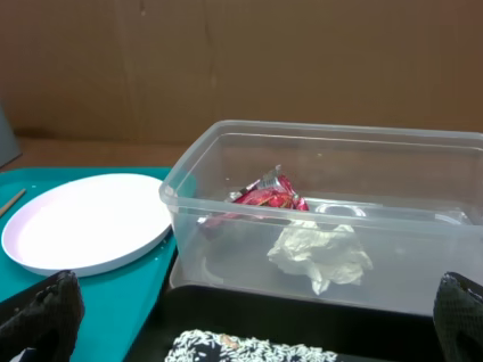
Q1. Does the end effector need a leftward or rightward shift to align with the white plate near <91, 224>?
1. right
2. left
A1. 2

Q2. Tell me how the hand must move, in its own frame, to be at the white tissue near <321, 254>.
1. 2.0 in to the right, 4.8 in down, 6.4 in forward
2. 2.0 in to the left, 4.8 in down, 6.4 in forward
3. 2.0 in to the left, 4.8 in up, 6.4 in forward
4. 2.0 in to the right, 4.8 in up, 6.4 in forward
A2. 1

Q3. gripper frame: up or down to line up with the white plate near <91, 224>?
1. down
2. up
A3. 1

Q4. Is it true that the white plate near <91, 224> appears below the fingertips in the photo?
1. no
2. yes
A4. 1

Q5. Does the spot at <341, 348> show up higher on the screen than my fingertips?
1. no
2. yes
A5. 1

